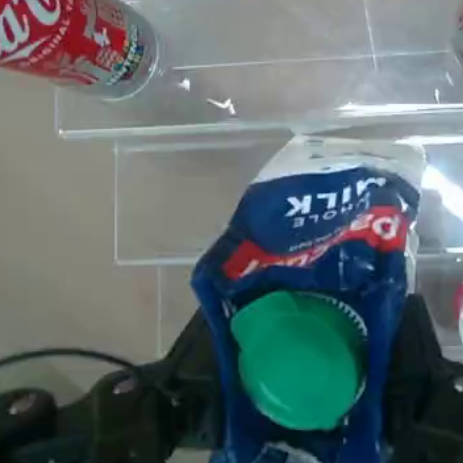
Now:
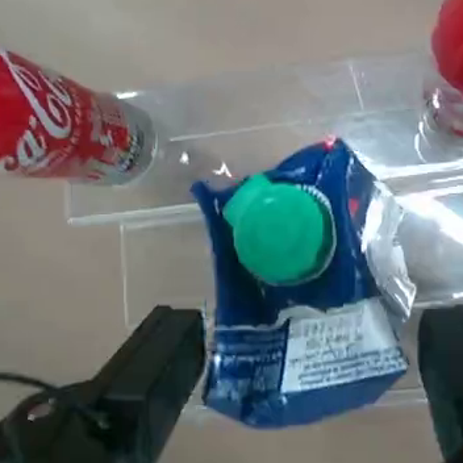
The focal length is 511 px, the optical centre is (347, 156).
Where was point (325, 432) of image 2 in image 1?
hidden
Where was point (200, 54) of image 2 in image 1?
out of view
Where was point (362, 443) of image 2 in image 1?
hidden
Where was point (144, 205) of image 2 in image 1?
[139, 122]
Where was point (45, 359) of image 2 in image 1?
[31, 284]
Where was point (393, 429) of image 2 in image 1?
hidden
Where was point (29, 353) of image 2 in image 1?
[15, 276]
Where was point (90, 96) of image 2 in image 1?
out of view
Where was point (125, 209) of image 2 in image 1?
[119, 125]
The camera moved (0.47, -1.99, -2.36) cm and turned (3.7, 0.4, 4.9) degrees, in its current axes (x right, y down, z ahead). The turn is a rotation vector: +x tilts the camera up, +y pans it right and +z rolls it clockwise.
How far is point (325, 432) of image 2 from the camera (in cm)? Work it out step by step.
In image 1: hidden, so can't triangulate
Depth by eye ≈ 41.8 cm
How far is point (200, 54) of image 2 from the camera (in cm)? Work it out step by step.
In image 1: out of view, so can't triangulate
Depth by eye ≈ 46.1 cm
